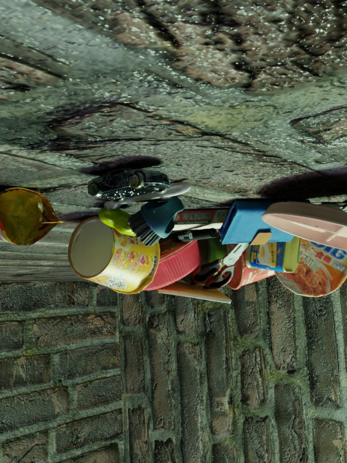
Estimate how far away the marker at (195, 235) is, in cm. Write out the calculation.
Edges: (171, 237), (218, 233)
Physical size parallel to the image plane ≈ 8.4 cm
Apparent size = √((218 - 171)² + (237 - 233)²) = 47 px
Focal length ≈ 590 px
Depth = focal length · physical size / apparent size = 590 · 8.4 / 47 = 105.4 cm
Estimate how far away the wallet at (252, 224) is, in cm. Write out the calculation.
Edges: (220, 238), (293, 236)
Physical size parallel to the image plane ≈ 12.2 cm
Apparent size = √((293 - 220)² + (238 - 236)²) = 73 px
Depth = focal length · physical size / apparent size = 590 · 12.2 / 73 = 98.6 cm
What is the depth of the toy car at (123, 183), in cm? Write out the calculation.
Edges: (87, 191), (168, 176)
Physical size parallel to the image plane ≈ 9.3 cm
Apparent size = √((168 - 87)² + (191 - 176)²) = 82 px
Depth = focal length · physical size / apparent size = 590 · 9.3 / 82 = 66.9 cm
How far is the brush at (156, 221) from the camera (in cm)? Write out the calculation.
Edges: (137, 237), (179, 199)
Physical size parallel to the image plane ≈ 8.1 cm
Apparent size = √((179 - 137)² + (237 - 199)²) = 57 px
Depth = focal length · physical size / apparent size = 590 · 8.1 / 57 = 83.8 cm
